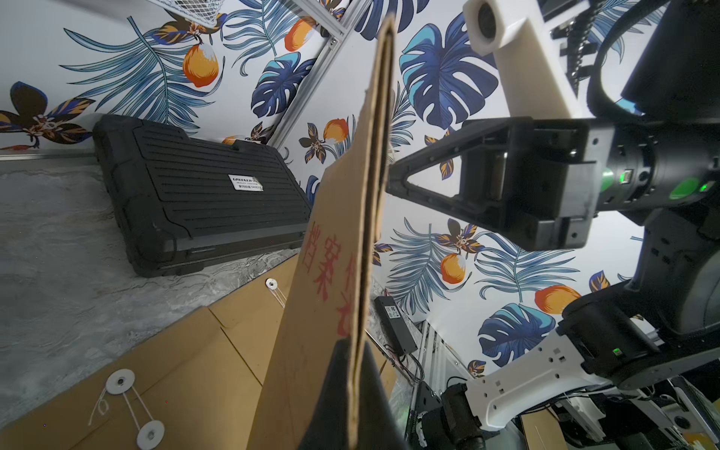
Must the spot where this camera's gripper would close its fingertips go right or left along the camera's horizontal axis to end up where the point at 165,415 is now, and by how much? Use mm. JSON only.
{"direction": "left", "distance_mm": 220}

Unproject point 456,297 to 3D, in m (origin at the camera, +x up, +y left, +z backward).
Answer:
(-0.237, -0.306, -0.753)

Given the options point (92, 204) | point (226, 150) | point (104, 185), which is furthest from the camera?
point (226, 150)

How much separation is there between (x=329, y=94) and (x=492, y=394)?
2.577ft

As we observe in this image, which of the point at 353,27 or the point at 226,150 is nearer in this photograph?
the point at 226,150

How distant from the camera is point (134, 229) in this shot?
1.137 feet

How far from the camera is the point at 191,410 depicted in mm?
310

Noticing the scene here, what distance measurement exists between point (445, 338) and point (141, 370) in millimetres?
761

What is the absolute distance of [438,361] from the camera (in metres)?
0.716

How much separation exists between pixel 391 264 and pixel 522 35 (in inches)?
28.56

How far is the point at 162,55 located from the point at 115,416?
1.621 ft

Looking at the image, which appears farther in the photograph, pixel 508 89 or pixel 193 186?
pixel 193 186

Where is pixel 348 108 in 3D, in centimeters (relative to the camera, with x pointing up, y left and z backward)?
(29.6, 1.8, -76.3)

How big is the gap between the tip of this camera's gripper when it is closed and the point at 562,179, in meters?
0.136

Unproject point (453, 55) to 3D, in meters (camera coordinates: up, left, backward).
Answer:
(0.369, -0.248, -0.629)

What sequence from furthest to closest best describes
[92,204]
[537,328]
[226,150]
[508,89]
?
[537,328], [226,150], [92,204], [508,89]

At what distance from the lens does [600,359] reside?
0.324 m

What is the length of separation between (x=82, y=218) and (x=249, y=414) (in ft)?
1.156

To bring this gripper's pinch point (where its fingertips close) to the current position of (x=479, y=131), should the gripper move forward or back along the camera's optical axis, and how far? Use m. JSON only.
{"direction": "forward", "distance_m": 0.061}

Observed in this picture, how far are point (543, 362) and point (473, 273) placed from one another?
0.343m

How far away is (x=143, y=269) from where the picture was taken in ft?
1.152

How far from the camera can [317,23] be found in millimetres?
642

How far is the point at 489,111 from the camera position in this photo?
62.1cm

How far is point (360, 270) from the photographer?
85mm

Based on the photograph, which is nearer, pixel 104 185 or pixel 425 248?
pixel 104 185

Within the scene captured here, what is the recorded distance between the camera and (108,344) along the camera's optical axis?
299 mm

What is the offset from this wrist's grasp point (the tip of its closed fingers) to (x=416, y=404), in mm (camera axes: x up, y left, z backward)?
(-344, -136, -457)
